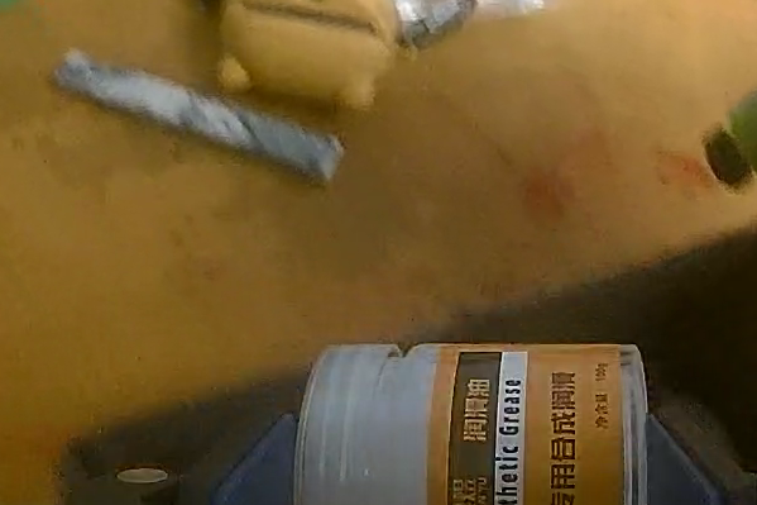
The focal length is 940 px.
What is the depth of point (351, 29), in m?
0.313
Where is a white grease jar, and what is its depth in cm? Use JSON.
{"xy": [461, 480], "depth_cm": 12.7}
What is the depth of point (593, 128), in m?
0.357
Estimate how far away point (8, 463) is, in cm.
24.5
